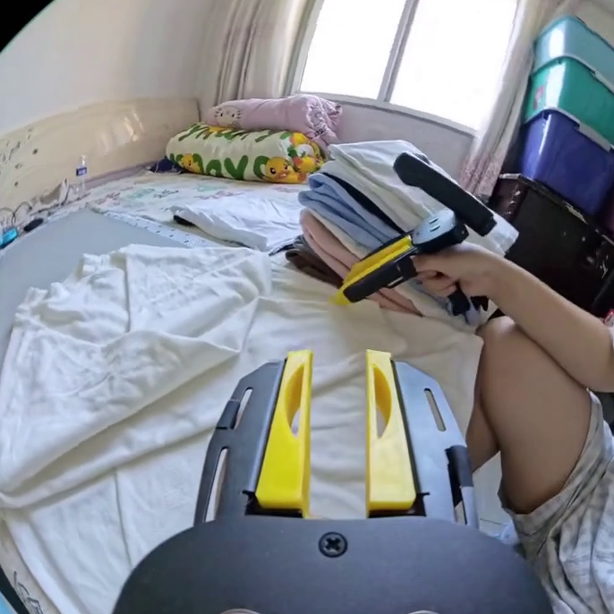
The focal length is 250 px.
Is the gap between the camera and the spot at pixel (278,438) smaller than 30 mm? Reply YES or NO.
NO

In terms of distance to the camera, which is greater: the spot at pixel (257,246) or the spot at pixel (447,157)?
the spot at pixel (447,157)

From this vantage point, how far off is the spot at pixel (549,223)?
around 610 mm

